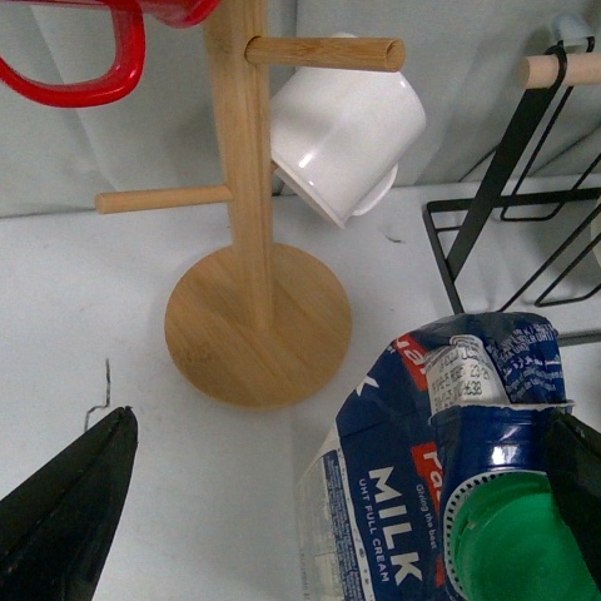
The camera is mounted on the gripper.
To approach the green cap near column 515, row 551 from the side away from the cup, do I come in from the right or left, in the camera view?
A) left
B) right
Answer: B)
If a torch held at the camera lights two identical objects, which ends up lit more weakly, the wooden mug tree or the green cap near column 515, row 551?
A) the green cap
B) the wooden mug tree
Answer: B)
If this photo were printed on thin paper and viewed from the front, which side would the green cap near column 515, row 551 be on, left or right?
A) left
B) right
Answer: B)
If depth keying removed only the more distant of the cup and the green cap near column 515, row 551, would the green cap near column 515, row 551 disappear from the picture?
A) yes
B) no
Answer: B)
